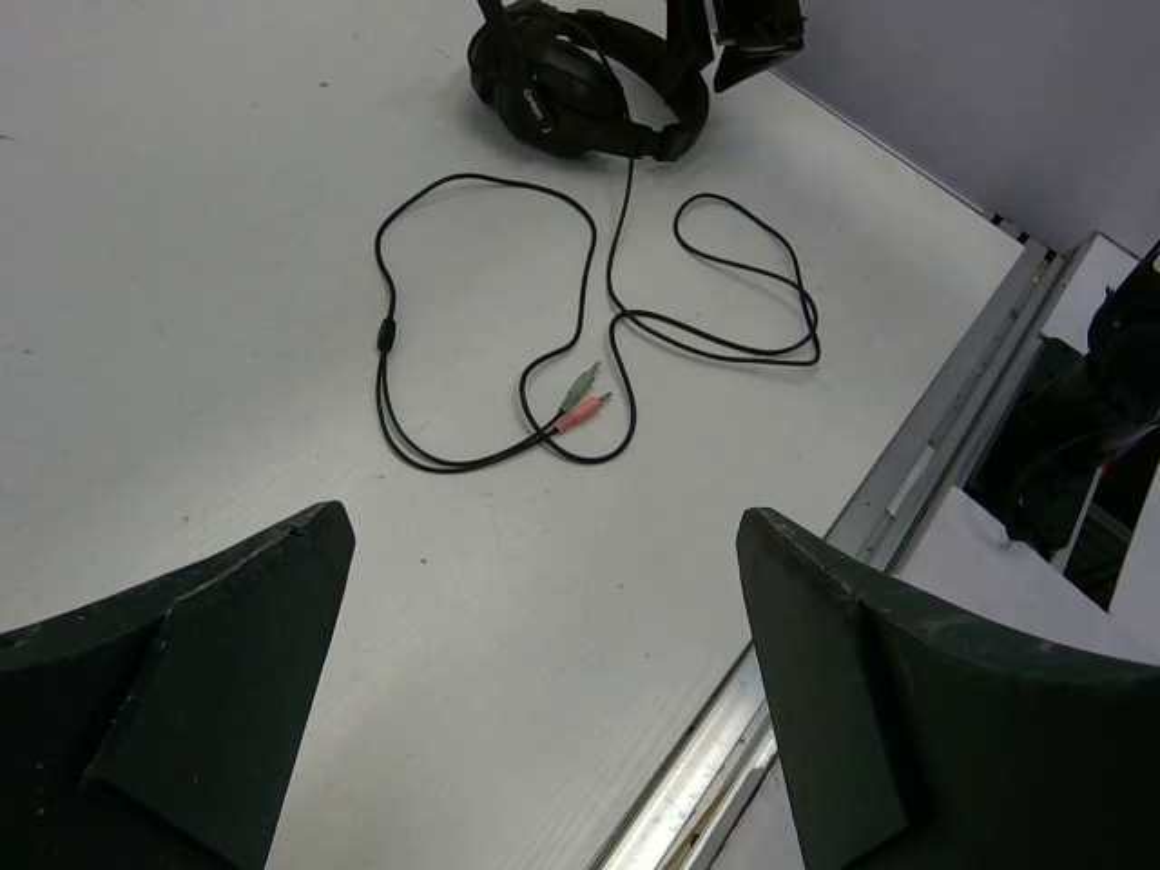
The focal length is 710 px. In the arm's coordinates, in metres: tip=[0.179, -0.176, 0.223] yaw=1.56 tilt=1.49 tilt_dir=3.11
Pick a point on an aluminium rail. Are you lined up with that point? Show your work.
Aluminium rail: pixel (907, 472)
Spot straight below the gripper: (444, 735)
Offset right in the picture: about 0.286 m
Offset up in the picture: about 0.179 m
Picture right, in the arm's axes = (cos(yaw), sin(yaw)) = (cos(1.56), sin(1.56)) = (0.011, 1.000)
Picture up, in the arm's axes = (-sin(yaw), cos(yaw)) = (-1.000, 0.011)
Move = offset right * picture right + offset up * picture up = 0.286 * (0.011, 1.000) + 0.179 * (-1.000, 0.011) = (-0.176, 0.288) m
Goal = tip + move = (0.179, -0.176) + (-0.176, 0.288) = (0.003, 0.112) m
Distance to move = sqrt((-0.176)^2 + 0.288^2) = 0.338 m
Lined up (within 0.02 m)? 0.338 >= 0.02, so no
